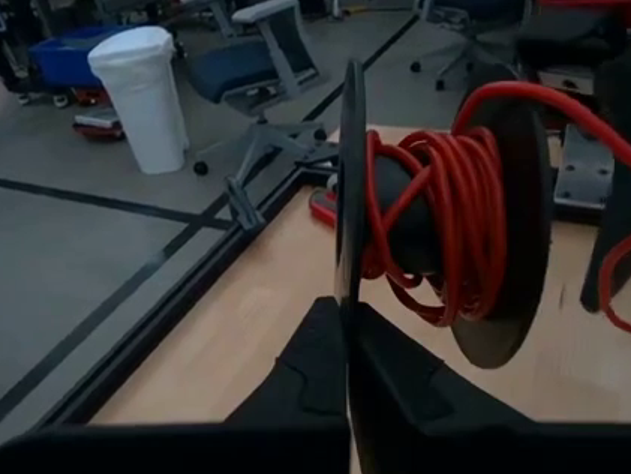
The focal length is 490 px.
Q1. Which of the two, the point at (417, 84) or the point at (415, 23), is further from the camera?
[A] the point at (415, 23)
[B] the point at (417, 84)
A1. [A] the point at (415, 23)

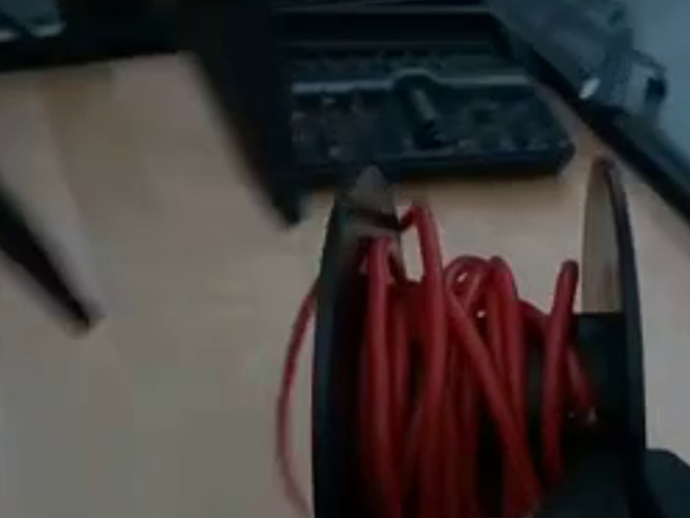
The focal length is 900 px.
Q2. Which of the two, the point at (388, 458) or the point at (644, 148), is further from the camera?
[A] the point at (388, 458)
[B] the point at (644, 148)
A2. [B] the point at (644, 148)

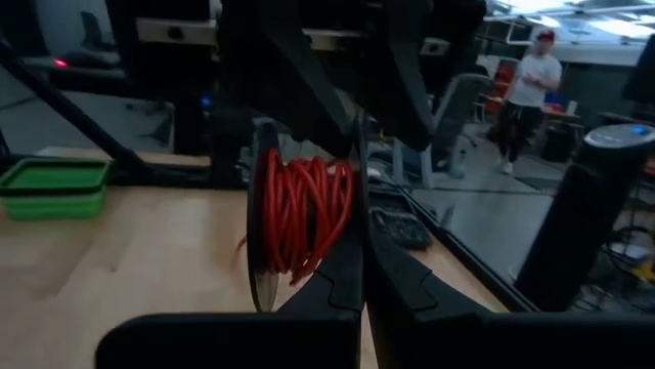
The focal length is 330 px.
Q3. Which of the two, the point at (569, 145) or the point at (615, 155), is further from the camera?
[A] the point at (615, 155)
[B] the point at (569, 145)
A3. [B] the point at (569, 145)

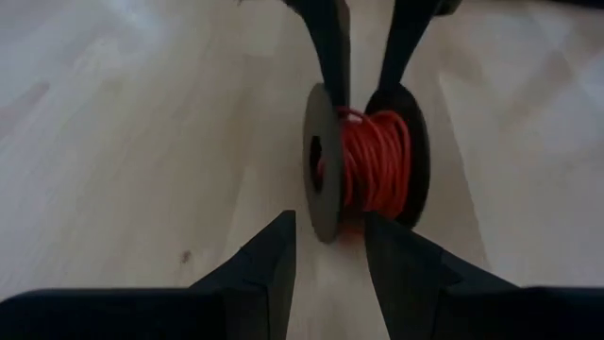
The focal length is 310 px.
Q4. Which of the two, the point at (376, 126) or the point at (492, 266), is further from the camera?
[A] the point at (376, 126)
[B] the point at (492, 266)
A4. [B] the point at (492, 266)

